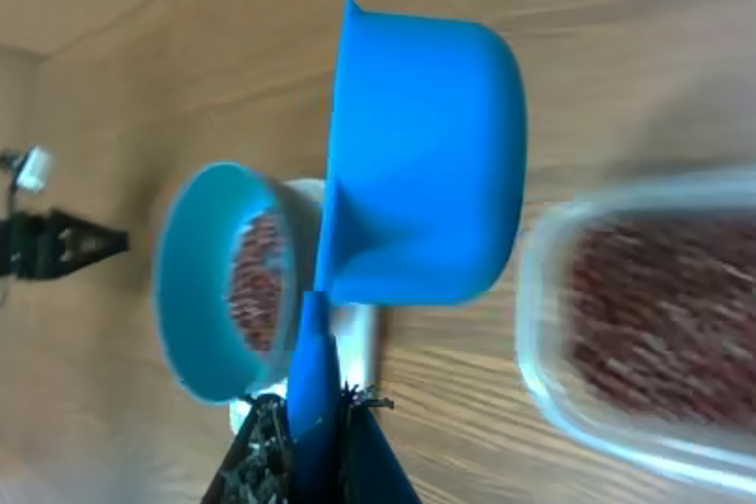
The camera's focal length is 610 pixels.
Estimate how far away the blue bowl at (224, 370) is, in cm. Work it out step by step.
True span: about 16.8 cm
Opposite edges: (198, 398), (260, 175)
Span in pixels = sqrt((260 - 198)^2 + (398 - 175)^2) = 231 px
Depth = focal length * true span / span in pixels = 610 * 16.8 / 231 = 44.4 cm
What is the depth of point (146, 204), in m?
0.73
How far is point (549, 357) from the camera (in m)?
0.28
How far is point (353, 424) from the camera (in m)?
0.08
